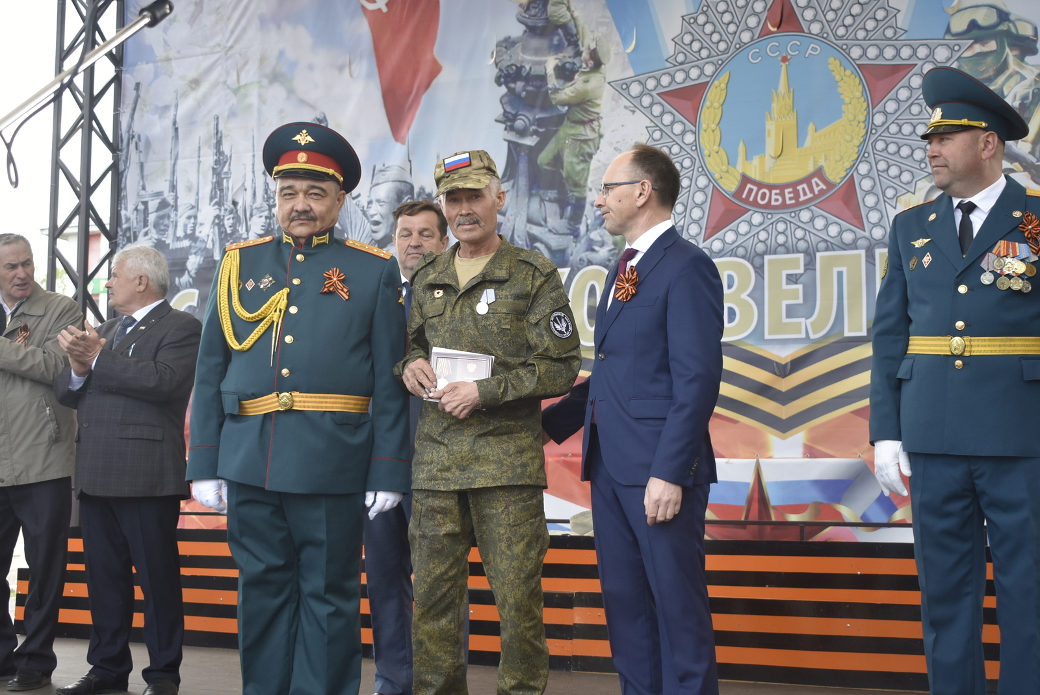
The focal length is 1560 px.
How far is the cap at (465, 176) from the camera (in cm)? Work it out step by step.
Opposite edges: (434, 177), (495, 166)
Real size ≈ 17.6 cm
Size in the image = sqrt((495 - 434)^2 + (177 - 166)^2) = 62 px
Distance from the camera = focal length * real size / size in the image = 1560 * 17.6 / 62 = 442.8 cm
